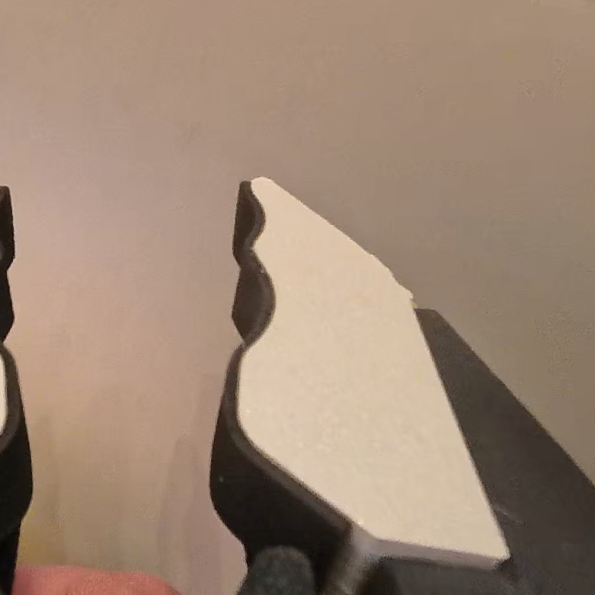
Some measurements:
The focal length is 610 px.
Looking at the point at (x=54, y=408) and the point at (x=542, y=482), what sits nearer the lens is the point at (x=542, y=482).
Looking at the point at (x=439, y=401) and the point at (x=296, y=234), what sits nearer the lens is the point at (x=439, y=401).
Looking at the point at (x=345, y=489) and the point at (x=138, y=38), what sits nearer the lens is the point at (x=345, y=489).
